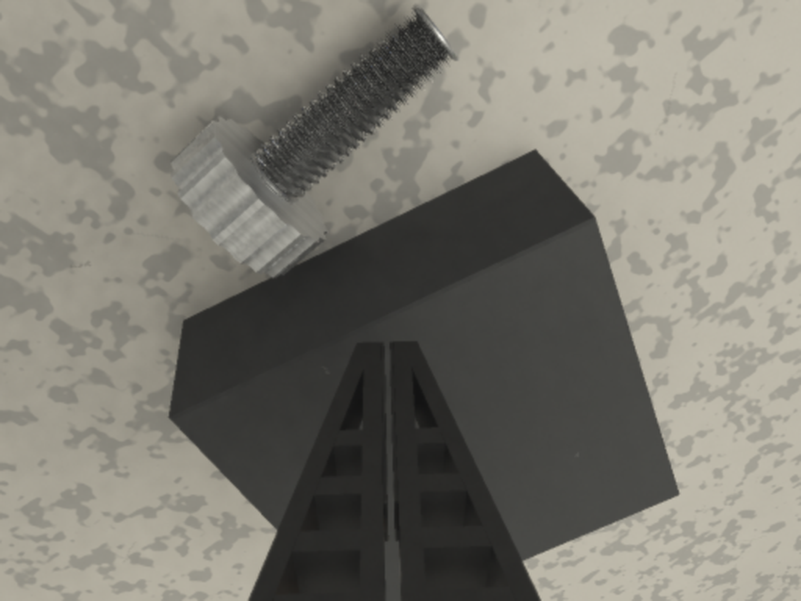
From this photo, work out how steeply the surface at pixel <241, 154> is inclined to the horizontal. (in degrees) Approx. 90 degrees
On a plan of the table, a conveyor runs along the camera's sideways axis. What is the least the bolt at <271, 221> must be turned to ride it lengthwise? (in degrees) Approx. 39 degrees
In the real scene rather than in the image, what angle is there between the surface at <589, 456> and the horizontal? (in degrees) Approx. 0 degrees
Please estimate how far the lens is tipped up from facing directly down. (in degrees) Approx. 35 degrees
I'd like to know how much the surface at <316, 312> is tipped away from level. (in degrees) Approx. 90 degrees
